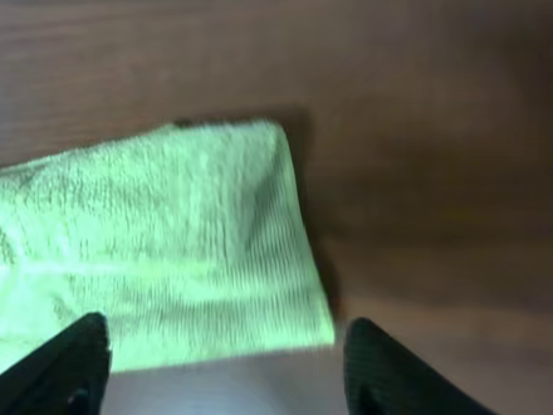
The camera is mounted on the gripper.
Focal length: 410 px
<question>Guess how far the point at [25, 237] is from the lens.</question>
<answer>The point at [25, 237] sits about 20.1 cm away.</answer>
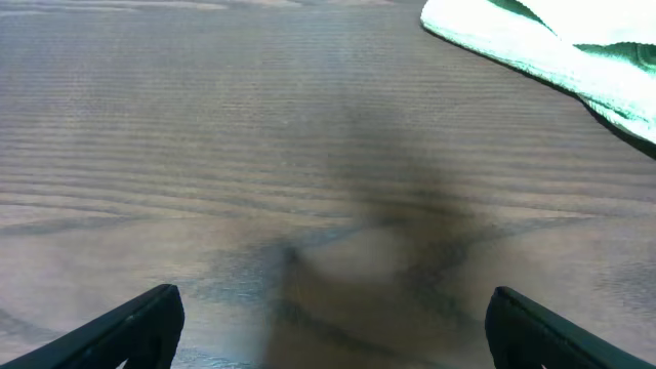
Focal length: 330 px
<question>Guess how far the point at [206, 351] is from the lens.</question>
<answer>The point at [206, 351] sits about 16.3 cm away.</answer>
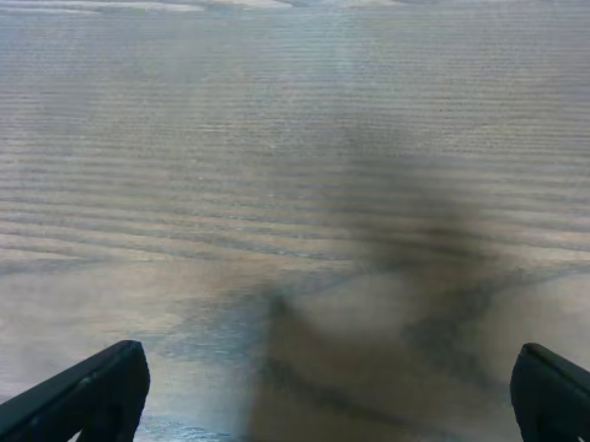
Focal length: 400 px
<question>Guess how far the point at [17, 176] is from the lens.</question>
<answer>The point at [17, 176] sits about 23.2 cm away.</answer>
